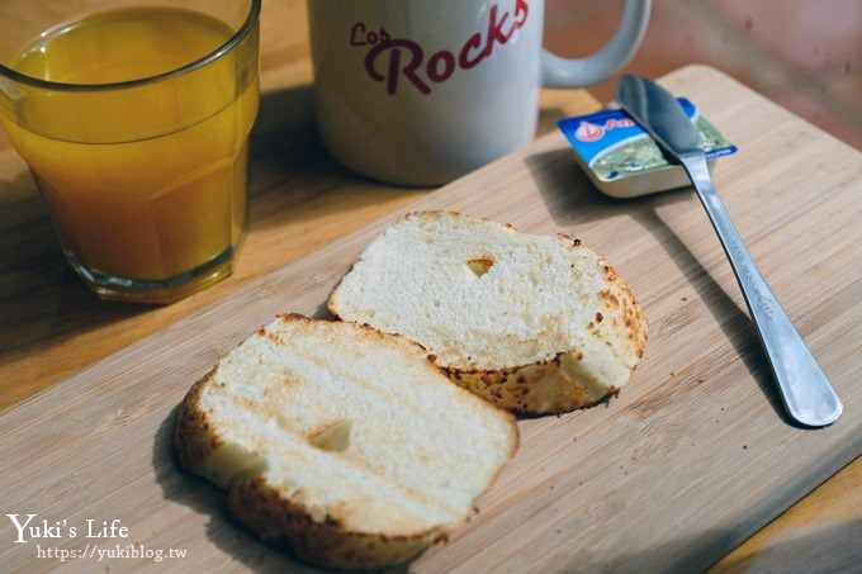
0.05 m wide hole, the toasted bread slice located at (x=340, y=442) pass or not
No
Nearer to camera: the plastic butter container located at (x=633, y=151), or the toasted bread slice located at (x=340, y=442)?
The toasted bread slice
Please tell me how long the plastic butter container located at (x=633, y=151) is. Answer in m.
0.061 m
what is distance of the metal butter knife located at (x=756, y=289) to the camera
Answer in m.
0.522 m
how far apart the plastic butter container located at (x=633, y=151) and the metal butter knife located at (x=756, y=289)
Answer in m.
0.083 m
